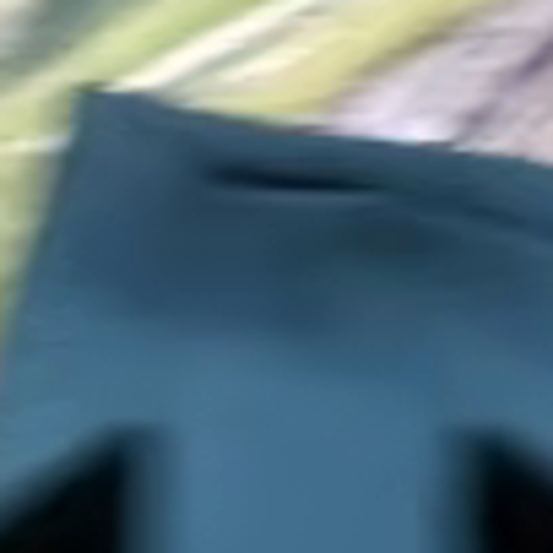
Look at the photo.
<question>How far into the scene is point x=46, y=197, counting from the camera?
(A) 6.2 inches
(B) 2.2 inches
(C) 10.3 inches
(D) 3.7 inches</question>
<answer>(C) 10.3 inches</answer>
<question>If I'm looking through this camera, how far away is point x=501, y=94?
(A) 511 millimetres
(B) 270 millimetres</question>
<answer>(B) 270 millimetres</answer>
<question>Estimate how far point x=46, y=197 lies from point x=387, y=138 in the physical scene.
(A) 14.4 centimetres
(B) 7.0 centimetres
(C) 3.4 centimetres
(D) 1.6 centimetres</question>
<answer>(B) 7.0 centimetres</answer>
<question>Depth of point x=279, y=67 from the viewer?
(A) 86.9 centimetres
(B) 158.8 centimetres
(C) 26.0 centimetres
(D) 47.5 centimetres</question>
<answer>(C) 26.0 centimetres</answer>
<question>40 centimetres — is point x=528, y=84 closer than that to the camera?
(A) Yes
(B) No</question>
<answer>(A) Yes</answer>
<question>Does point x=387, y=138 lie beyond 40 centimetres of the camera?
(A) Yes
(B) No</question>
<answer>(B) No</answer>
